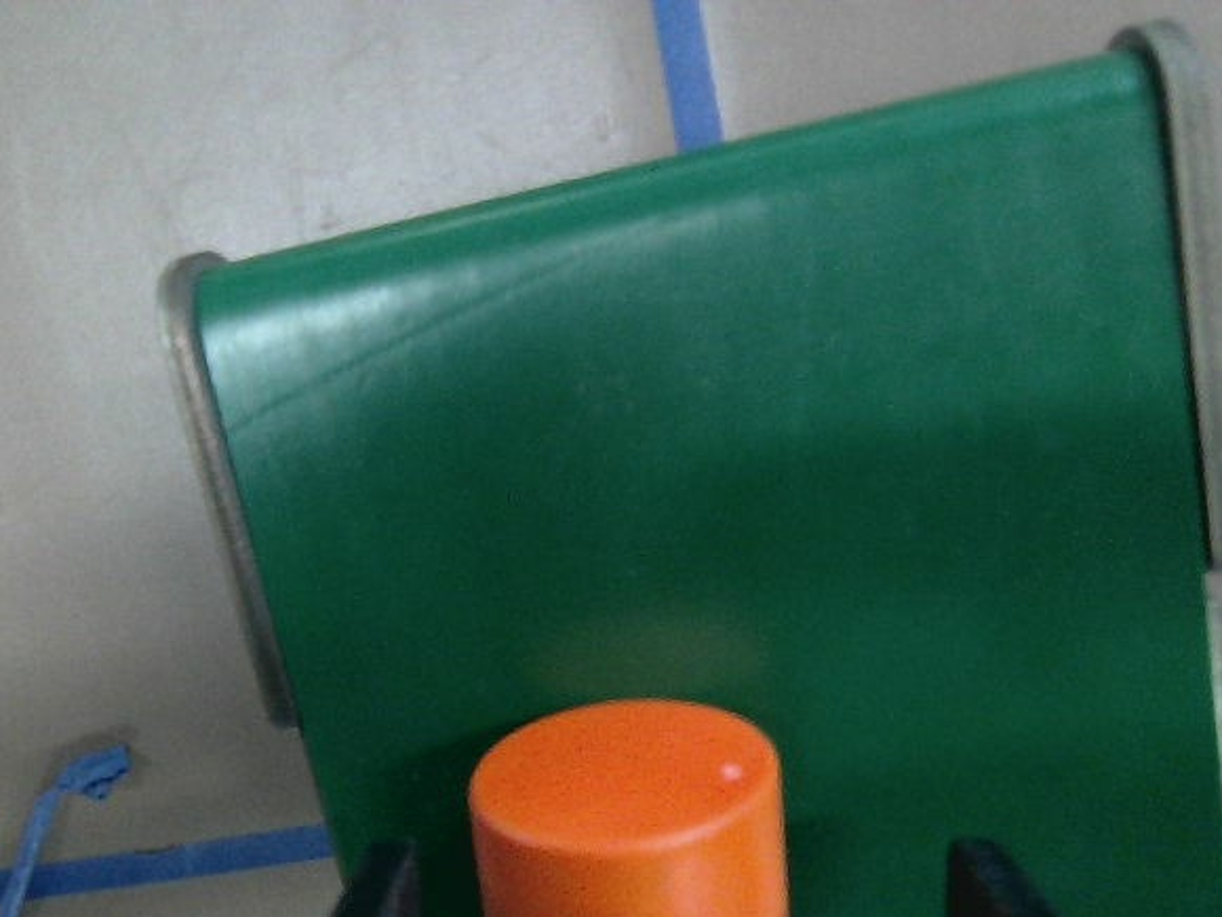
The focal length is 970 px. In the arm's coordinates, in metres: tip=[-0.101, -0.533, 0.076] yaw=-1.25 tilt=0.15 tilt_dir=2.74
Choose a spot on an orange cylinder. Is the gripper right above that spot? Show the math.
Orange cylinder: pixel (628, 821)
Where the gripper would land: (687, 860)
Error right in the image ≈ -0.008 m
Error up in the image ≈ 0.021 m
Image right, in the arm's axes = (cos(yaw), sin(yaw)) = (cos(-1.25), sin(-1.25)) = (0.315, -0.949)
Image up, in the arm's axes = (-sin(yaw), cos(yaw)) = (0.949, 0.315)
Move = error right · image right + error up · image up = -0.008 · (0.315, -0.949) + 0.021 · (0.949, 0.315) = (0.017, 0.014) m
Target = tip + move = (-0.101, -0.533) + (0.017, 0.014) = (-0.084, -0.519) m
Length of the move = √(0.017² + 0.014²) = 0.022 m
Lined up (within 0.02 m)? 0.022 ≥ 0.02, so no
